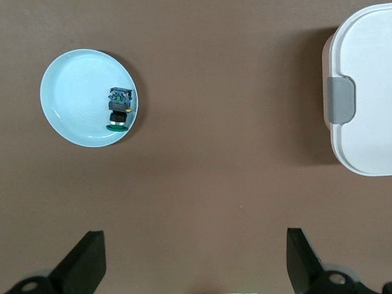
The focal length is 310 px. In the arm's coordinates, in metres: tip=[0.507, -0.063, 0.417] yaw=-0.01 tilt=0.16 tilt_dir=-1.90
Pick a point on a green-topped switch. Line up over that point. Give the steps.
Green-topped switch: at (119, 110)
Where the gripper would land: (223, 98)
Gap right in the picture ≈ -0.187 m
Gap up in the picture ≈ -0.015 m
Picture right, in the arm's axes = (cos(yaw), sin(yaw)) = (cos(-0.01), sin(-0.01)) = (1.000, -0.010)
Picture up, in the arm's axes = (-sin(yaw), cos(yaw)) = (0.010, 1.000)
Move = gap right × picture right + gap up × picture up = -0.187 × (1.000, -0.010) + (-0.015) × (0.010, 1.000) = (-0.187, -0.013) m
Goal = tip + move = (0.507, -0.063) + (-0.187, -0.013) = (0.320, -0.076) m
Distance to move = √((-0.187)² + (-0.013)²) = 0.187 m
Lined up before moving (within 0.02 m)? 0.187 ≥ 0.02, so no
